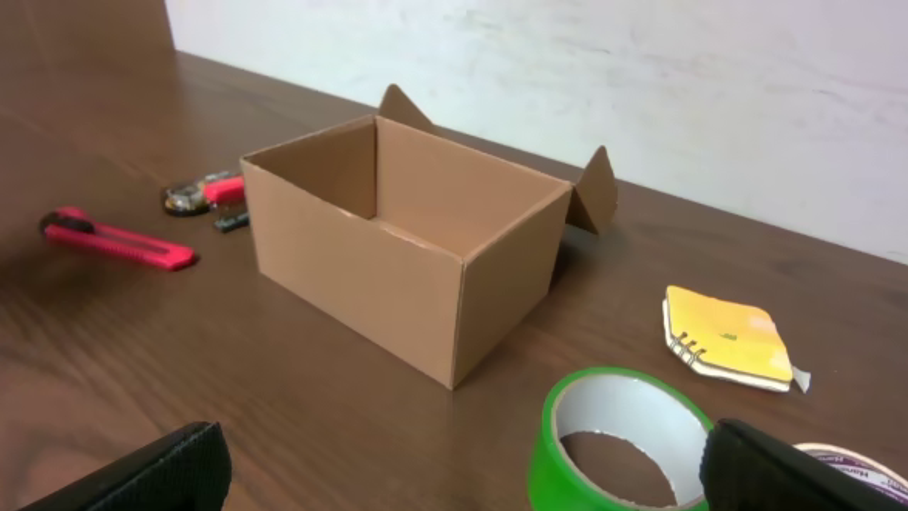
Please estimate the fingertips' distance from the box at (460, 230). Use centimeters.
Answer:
Around 34.3 centimeters to the box at (460, 230).
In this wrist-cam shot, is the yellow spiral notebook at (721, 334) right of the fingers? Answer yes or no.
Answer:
Yes
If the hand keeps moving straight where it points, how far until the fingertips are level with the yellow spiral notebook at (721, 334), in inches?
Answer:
Estimated 9.3 inches.
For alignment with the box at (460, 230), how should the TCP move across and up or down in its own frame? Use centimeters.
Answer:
The in-plane displacement from the gripper axis to the box at (460, 230) amounts to 0.3 centimeters to the left and 7.2 centimeters down.
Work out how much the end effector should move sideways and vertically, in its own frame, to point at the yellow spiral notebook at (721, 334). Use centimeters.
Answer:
It's 18.3 centimeters to the right and 11.4 centimeters down.
